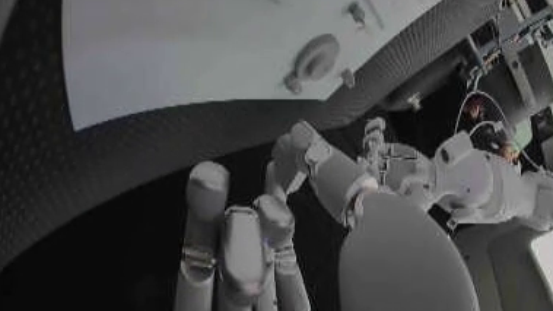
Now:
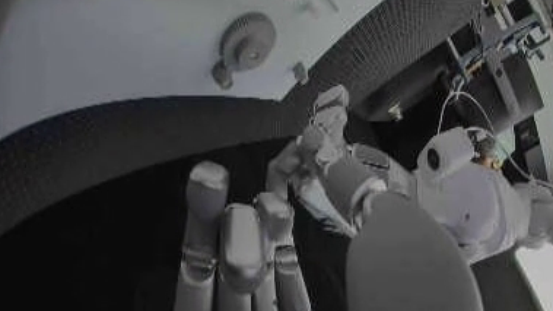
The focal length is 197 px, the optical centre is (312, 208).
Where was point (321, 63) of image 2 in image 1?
[365, 69]
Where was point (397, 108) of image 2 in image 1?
[416, 98]
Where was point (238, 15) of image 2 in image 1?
[313, 37]
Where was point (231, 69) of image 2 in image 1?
[301, 79]
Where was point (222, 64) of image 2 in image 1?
[295, 76]
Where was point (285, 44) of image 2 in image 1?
[341, 57]
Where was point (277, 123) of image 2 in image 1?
[317, 120]
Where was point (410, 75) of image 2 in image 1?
[429, 66]
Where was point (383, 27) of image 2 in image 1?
[415, 35]
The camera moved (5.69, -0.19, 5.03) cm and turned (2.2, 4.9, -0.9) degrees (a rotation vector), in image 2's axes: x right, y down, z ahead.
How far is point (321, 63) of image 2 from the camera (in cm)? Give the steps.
Same point in image 1: (365, 69)
Lens distortion: too large to triangulate
Depth by eye ~ 31.1 cm
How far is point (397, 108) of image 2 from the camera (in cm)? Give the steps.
Same point in image 1: (416, 98)
Lens distortion: too large to triangulate
Depth by eye ~ 157.4 cm
